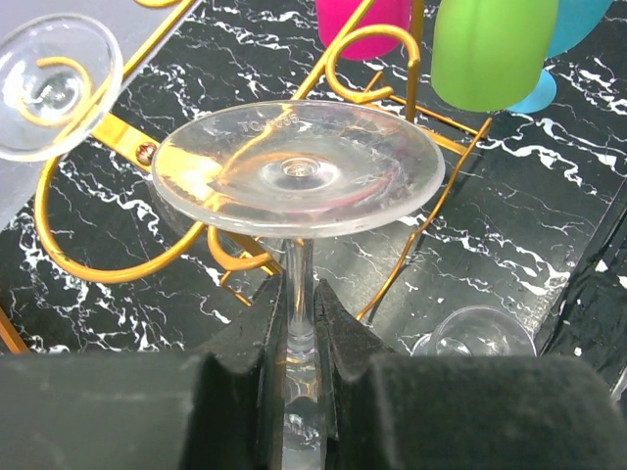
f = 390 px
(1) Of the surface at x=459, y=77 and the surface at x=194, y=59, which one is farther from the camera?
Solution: My answer is the surface at x=194, y=59.
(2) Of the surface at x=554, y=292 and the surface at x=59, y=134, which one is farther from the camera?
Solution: My answer is the surface at x=554, y=292.
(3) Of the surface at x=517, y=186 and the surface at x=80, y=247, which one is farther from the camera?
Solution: My answer is the surface at x=80, y=247.
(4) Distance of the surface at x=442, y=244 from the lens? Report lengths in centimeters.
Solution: Close to 44.3 cm.
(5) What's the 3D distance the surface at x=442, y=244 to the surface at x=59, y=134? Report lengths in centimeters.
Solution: Somewhere around 39.1 cm.
